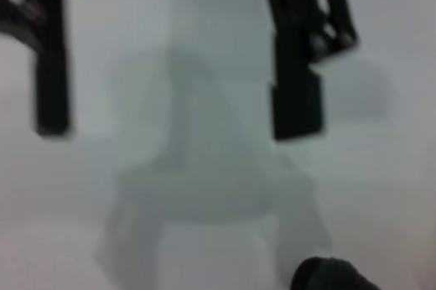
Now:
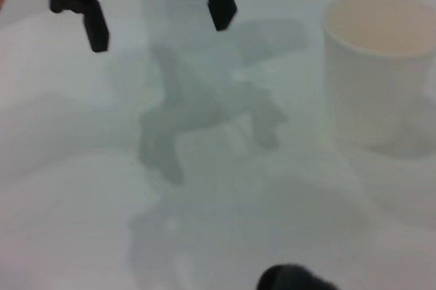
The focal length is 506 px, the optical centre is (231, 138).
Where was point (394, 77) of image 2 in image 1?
out of view
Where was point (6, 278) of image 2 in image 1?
out of view
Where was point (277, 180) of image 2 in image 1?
out of view
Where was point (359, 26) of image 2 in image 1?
out of view
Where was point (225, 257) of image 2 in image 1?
out of view
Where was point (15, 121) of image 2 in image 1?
out of view
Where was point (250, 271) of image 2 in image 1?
out of view
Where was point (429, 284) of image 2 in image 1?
out of view
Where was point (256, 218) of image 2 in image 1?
out of view
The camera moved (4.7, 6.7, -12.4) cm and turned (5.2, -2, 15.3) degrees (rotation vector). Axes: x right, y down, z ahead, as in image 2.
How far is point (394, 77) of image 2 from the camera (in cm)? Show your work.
Match in image 1: out of view, so can't triangulate
Depth ≈ 30.3 cm
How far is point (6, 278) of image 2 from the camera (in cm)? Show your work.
Match in image 1: out of view, so can't triangulate
Depth ≈ 28.8 cm
